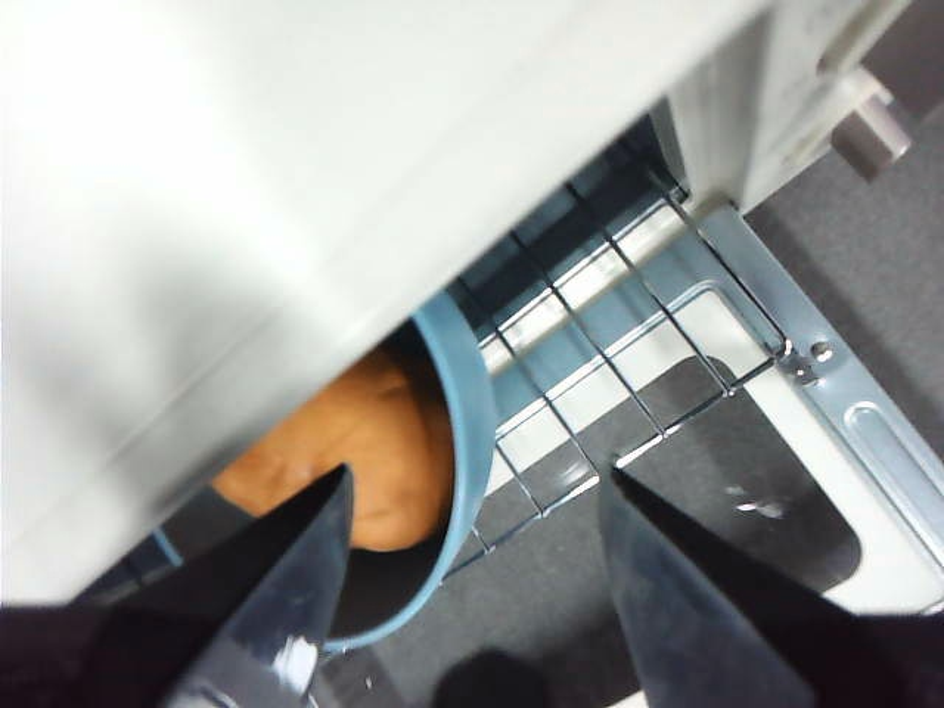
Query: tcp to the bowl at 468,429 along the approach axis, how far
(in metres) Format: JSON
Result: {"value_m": 0.020}
